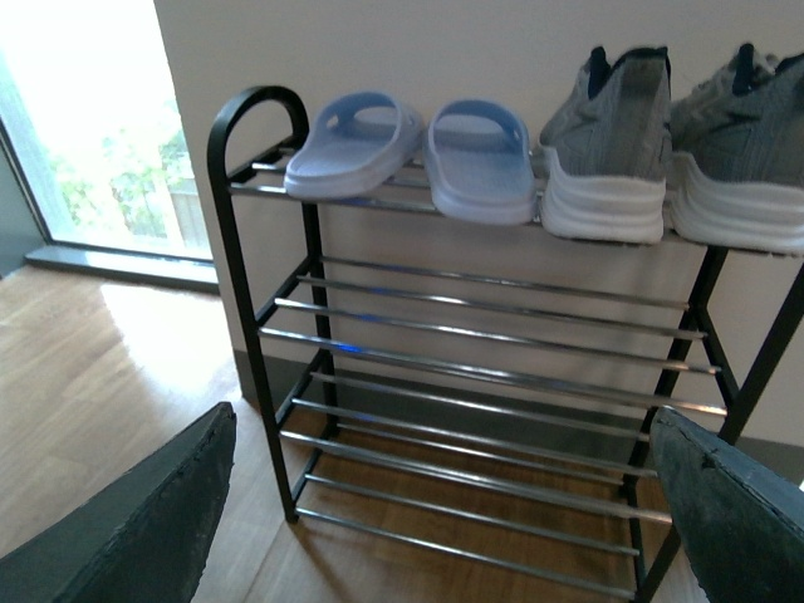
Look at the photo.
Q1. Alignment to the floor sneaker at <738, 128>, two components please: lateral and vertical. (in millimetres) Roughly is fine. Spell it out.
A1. two hundred one millimetres to the right and eleven millimetres up

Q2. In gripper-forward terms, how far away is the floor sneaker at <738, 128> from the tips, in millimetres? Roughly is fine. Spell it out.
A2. two hundred fifty millimetres

